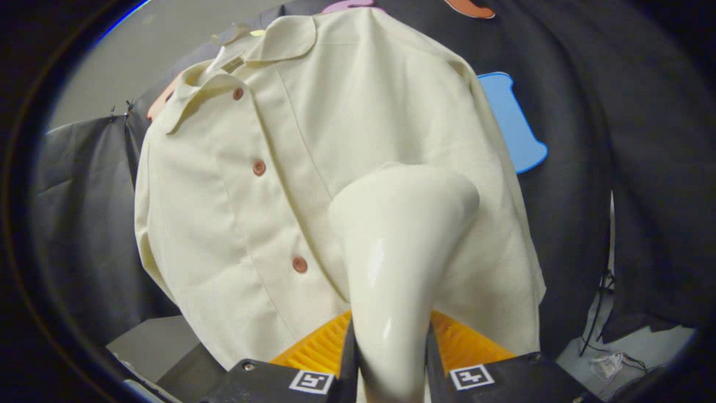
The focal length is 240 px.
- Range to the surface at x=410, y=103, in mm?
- About 194 mm
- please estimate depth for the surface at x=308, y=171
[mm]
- About 190 mm
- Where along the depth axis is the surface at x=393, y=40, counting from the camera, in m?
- About 0.201 m
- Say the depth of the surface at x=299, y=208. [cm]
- About 18.6 cm
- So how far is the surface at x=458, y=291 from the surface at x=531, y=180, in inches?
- About 19.5 in
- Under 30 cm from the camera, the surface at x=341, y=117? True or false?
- True
